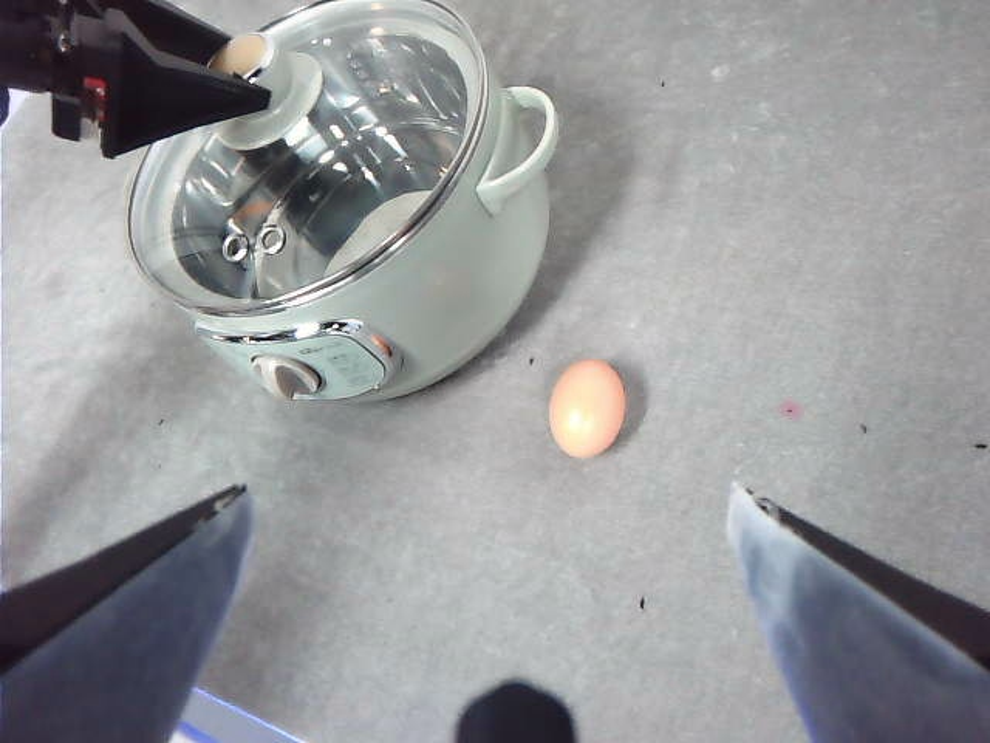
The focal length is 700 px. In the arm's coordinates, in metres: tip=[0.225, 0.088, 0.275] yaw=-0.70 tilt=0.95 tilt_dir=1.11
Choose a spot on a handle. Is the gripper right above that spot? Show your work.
Handle: at (525, 147)
Going straight down, the gripper lands at: (667, 681)
Offset right in the picture ≈ -0.036 m
Offset up in the picture ≈ 0.260 m
Picture right, in the arm's axes = (cos(yaw), sin(yaw)) = (cos(-0.70), sin(-0.70)) = (0.765, -0.644)
Picture up, in the arm's axes = (-sin(yaw), cos(yaw)) = (0.644, 0.765)
Move = offset right * picture right + offset up * picture up = -0.036 * (0.765, -0.644) + 0.260 * (0.644, 0.765) = (0.140, 0.222) m
Goal = tip + move = (0.225, 0.088) + (0.140, 0.222) = (0.365, 0.310) m
Distance to move = sqrt(0.140^2 + 0.222^2) = 0.262 m
Lined up (within 0.02 m)? 0.262 >= 0.02, so no
